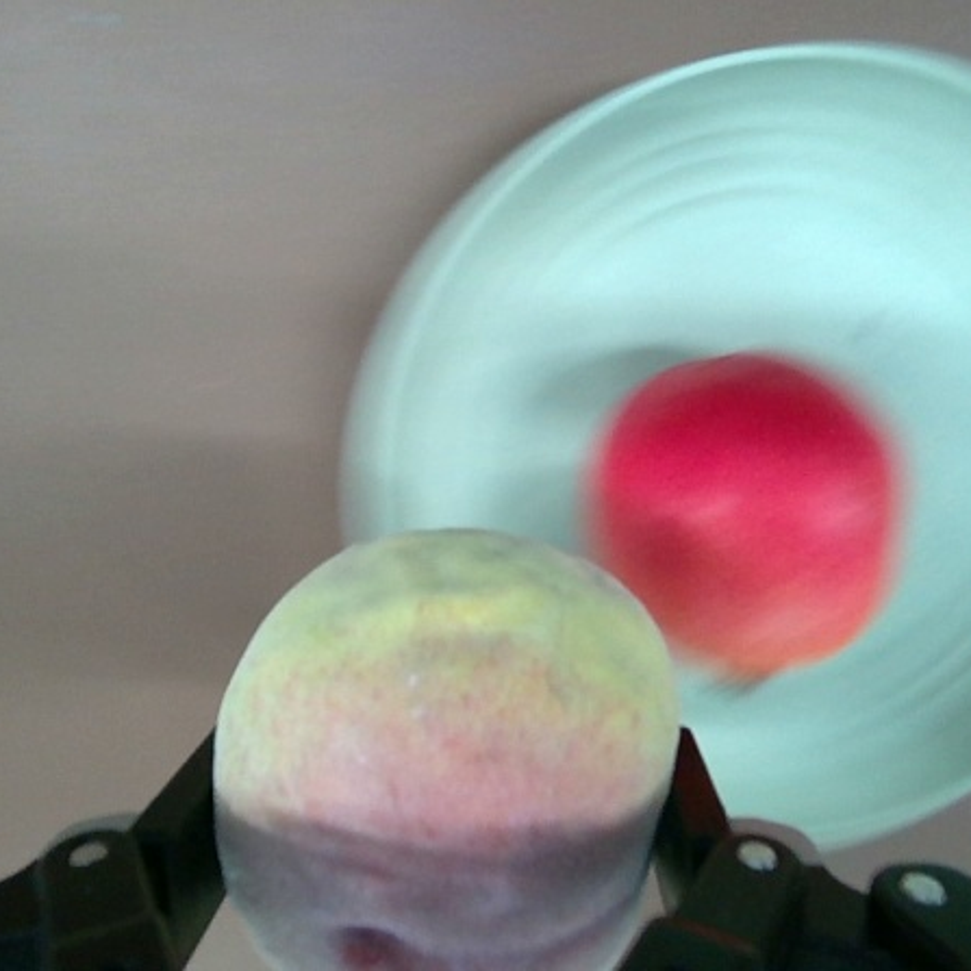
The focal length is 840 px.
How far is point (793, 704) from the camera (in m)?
0.261
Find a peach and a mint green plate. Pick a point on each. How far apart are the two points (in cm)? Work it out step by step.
Peach: pixel (448, 733), depth ≈ 11.3 cm
Mint green plate: pixel (887, 216), depth ≈ 22.5 cm
Offset in the image plane ≈ 14.9 cm
Depth offset = 22.5 - 11.3 = 11.2 cm
Total distance = √(offset in the image plane² + depth offset²) = √(14.9² + 11.2²) = 18.6 cm
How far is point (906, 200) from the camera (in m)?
0.223
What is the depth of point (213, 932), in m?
0.284
